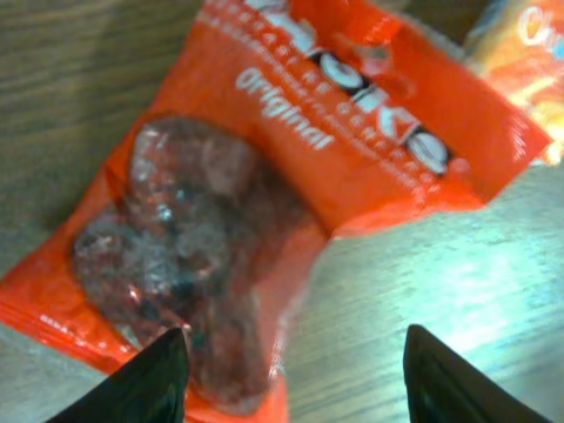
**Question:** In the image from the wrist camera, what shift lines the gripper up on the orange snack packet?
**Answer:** 0.2 inches to the left, then 1.1 inches up

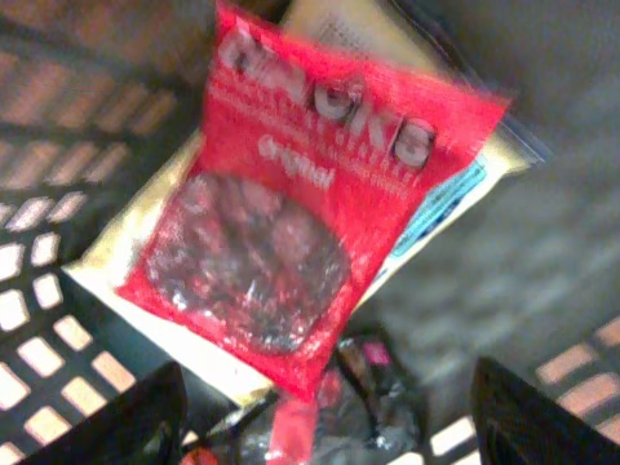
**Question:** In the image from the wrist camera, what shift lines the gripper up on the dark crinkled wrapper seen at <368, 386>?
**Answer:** 0.9 inches to the right, then 4.8 inches down

